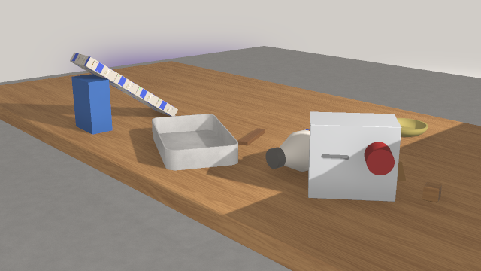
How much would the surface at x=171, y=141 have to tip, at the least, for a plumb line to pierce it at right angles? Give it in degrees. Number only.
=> 0
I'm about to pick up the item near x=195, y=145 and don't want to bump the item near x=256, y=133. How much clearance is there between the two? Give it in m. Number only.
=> 0.02
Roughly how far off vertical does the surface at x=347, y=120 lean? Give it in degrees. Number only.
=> 90
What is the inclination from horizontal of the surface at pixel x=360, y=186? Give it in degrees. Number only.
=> 90
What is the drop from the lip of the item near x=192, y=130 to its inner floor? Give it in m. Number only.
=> 0.03
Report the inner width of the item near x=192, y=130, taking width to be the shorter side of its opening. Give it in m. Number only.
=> 0.11
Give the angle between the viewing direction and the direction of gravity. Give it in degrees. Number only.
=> 73
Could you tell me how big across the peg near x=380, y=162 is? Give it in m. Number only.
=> 0.03
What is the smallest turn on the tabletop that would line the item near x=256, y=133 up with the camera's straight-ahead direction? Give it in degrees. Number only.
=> 24
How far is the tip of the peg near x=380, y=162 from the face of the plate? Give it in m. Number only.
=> 0.03
